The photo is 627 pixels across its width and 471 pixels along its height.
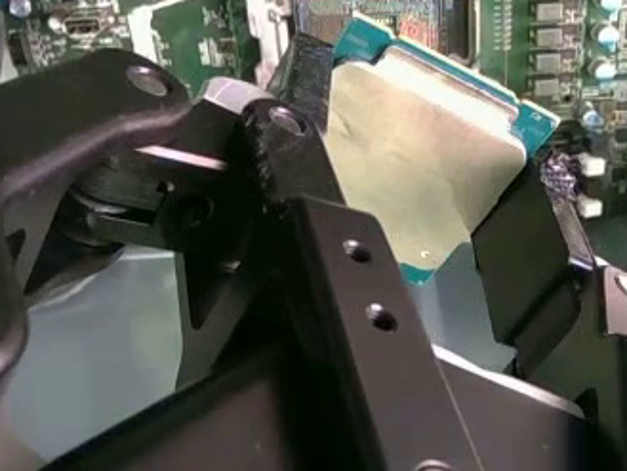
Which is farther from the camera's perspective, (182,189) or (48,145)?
(182,189)

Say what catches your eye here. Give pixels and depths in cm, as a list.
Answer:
- cpu (416, 153): 14.3 cm

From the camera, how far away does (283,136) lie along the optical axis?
0.11 m

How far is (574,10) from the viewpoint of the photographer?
281mm

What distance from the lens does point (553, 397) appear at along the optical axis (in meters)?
0.09

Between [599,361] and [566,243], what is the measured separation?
31mm

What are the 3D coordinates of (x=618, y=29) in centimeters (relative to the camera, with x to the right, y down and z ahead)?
(12.1, -8.1, 28.5)

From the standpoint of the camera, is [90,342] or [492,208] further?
[90,342]

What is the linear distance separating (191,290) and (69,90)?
36mm

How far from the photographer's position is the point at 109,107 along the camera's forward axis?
9.6 cm

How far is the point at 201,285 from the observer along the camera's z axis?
0.376 ft

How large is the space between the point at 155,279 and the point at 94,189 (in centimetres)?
22.3

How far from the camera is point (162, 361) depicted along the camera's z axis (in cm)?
28.0

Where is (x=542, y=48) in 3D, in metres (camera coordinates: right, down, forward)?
(0.091, -0.074, 0.290)

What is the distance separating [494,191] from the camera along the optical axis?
0.15 meters

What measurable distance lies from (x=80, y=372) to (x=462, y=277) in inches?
5.91

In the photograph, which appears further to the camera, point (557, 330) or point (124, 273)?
point (124, 273)

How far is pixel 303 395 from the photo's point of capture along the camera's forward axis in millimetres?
77
